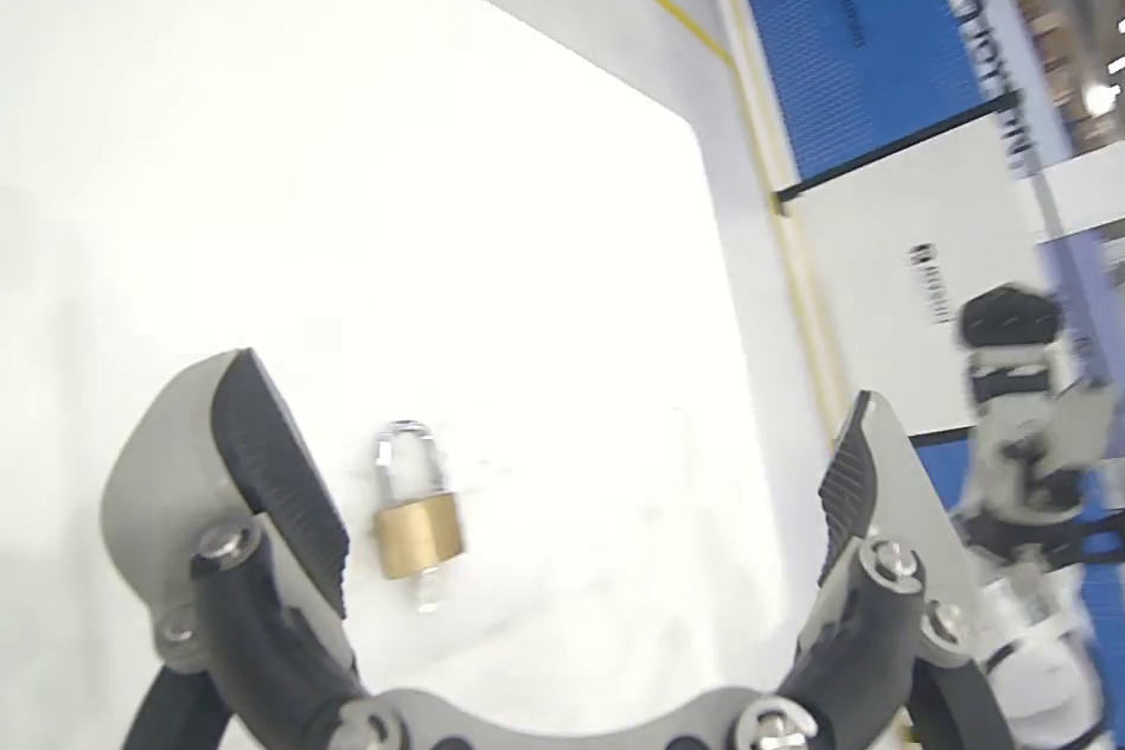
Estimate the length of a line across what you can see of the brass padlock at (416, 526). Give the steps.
Physical size ≈ 10.0 cm
Edge pixels: (396, 421), (432, 607)
Size in the image = sqrt((432 - 396)^2 + (607 - 421)^2) = 189 px
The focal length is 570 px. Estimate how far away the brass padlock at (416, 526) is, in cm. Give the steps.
Distance = focal length * physical size / size in the image = 570 * 10.0 / 189 = 30.2 cm
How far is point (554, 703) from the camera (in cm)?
35.0
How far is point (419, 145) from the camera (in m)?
0.347
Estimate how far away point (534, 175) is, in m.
0.429
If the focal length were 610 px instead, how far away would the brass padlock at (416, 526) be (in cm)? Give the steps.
Distance = focal length * physical size / size in the image = 610 * 10.0 / 189 = 32.3 cm
